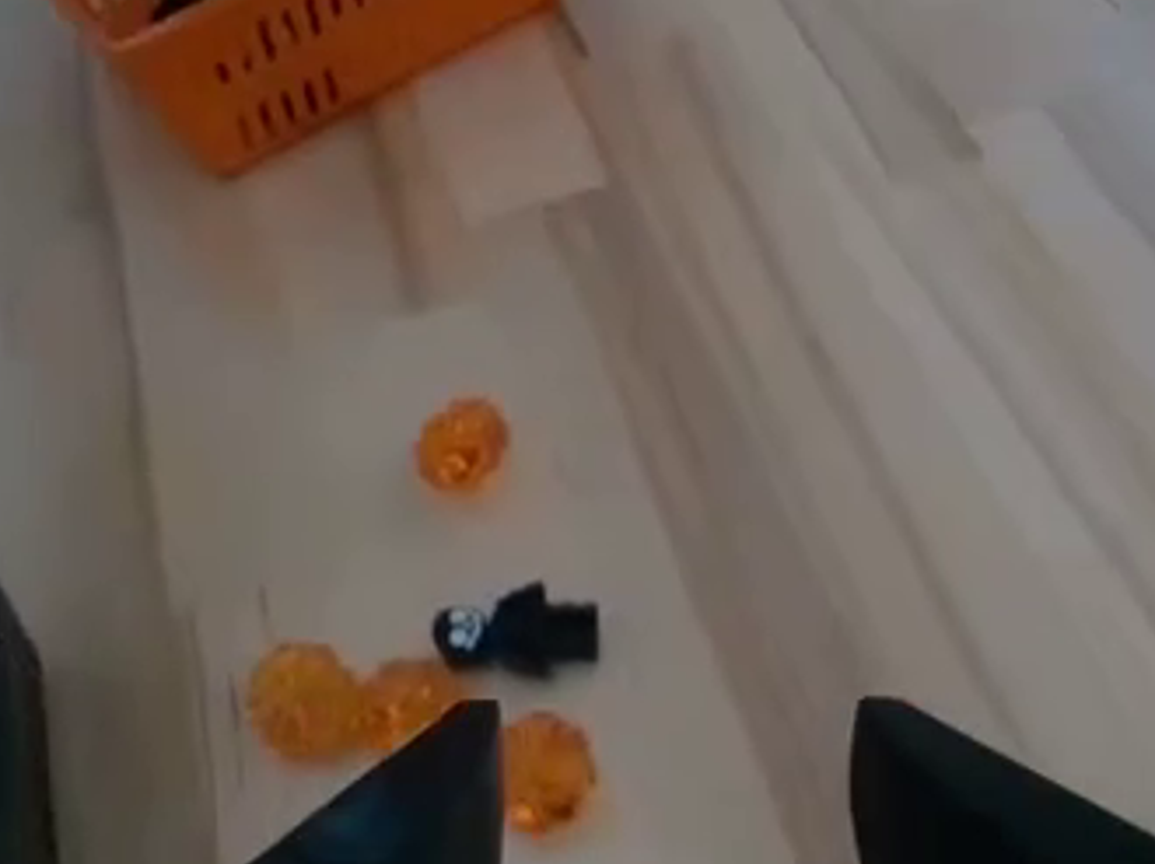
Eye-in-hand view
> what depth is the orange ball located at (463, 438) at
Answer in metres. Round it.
0.26 metres or so.
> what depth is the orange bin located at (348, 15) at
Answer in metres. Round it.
0.31 metres or so.
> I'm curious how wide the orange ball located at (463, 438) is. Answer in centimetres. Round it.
About 2 centimetres.
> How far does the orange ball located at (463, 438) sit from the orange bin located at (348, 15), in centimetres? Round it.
About 13 centimetres apart.
